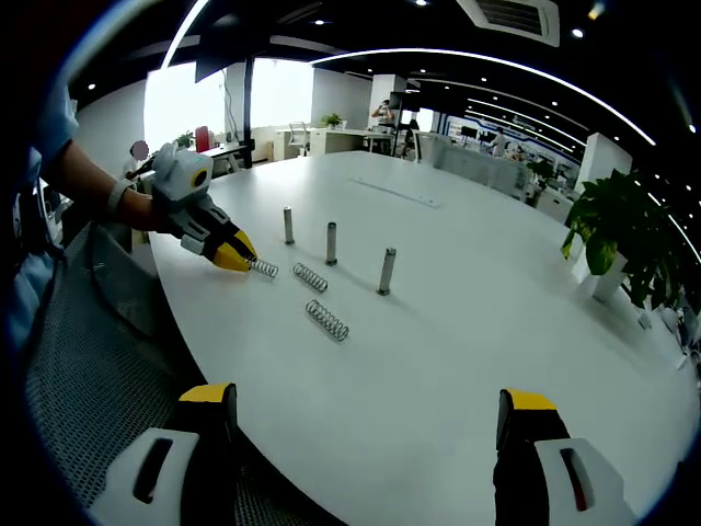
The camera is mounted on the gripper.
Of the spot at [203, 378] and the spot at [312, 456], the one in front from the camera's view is the spot at [312, 456].
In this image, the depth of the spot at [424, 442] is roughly 146 millimeters.
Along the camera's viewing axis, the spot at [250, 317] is 229 millimeters out.
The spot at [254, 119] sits 3459 millimeters from the camera.
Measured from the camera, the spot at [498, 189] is 909 millimeters away.
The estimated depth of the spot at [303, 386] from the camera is 178 millimeters.
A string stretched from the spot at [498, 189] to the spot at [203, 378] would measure 1216 millimeters.
